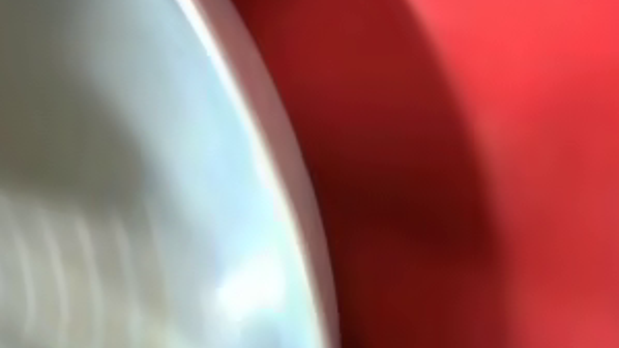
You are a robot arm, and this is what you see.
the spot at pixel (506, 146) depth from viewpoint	82 millimetres
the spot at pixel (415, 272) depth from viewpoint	92 millimetres
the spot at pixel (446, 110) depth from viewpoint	83 millimetres
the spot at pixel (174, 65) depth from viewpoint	88 millimetres
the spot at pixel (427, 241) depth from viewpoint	90 millimetres
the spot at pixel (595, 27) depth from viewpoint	74 millimetres
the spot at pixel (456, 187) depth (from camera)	86 millimetres
